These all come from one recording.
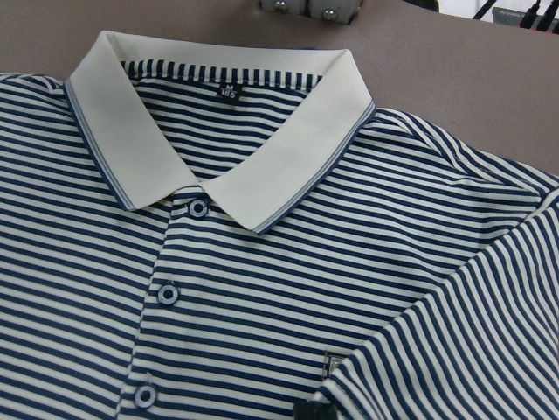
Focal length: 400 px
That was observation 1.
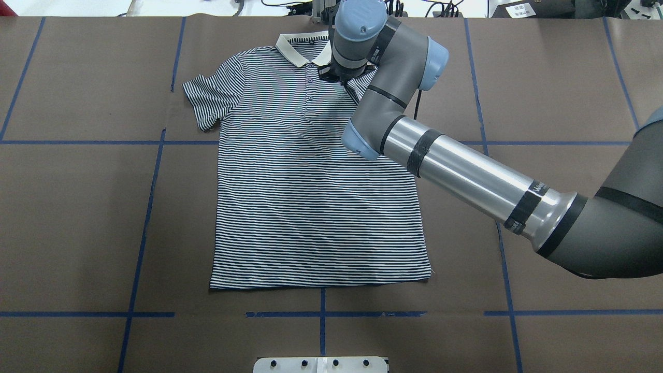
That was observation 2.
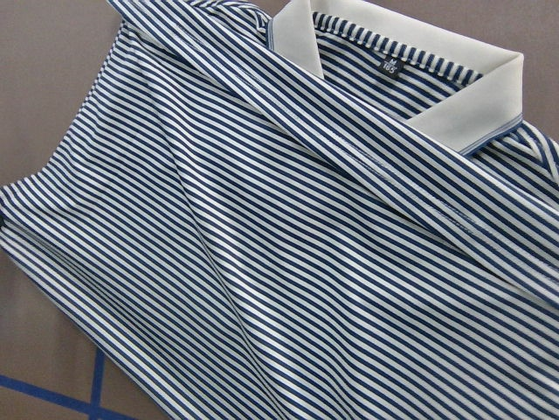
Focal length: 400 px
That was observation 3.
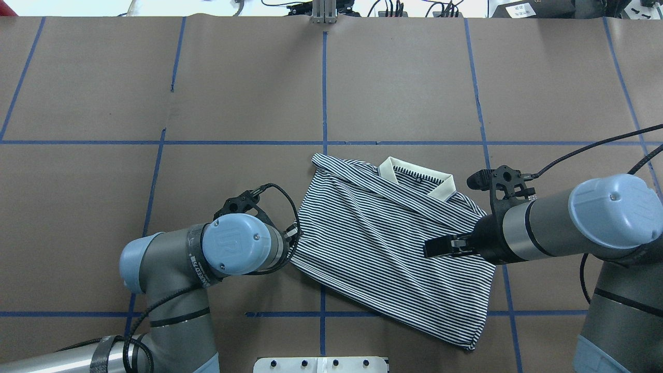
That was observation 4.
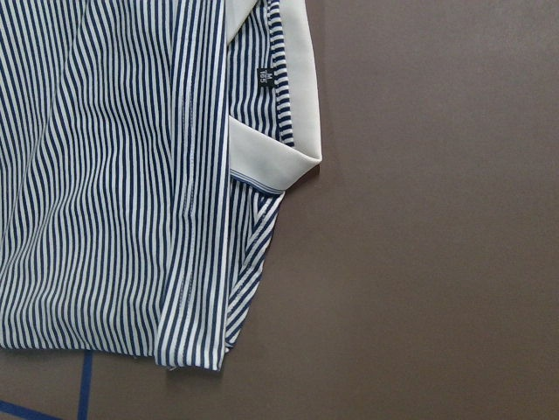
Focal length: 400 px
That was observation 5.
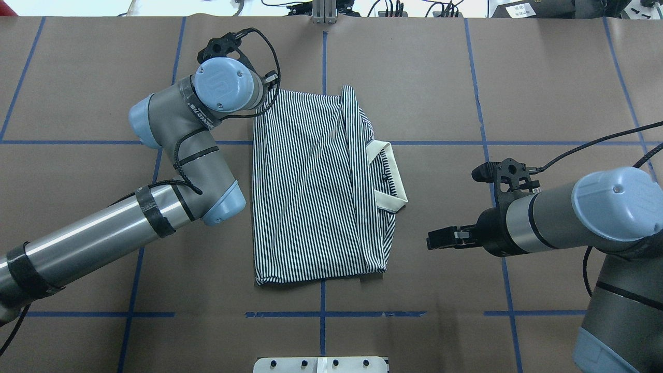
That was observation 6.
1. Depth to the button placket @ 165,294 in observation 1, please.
21.1 centimeters
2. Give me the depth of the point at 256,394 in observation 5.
29.9 centimeters
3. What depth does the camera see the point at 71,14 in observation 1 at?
27.1 centimeters
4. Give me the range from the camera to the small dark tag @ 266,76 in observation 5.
31.0 centimeters
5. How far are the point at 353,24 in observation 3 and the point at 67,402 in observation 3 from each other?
40.4 centimeters
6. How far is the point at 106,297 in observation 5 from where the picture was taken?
33.1 centimeters
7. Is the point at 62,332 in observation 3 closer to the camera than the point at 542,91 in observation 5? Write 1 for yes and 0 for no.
0
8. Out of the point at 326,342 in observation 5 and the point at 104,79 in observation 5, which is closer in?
the point at 326,342 in observation 5
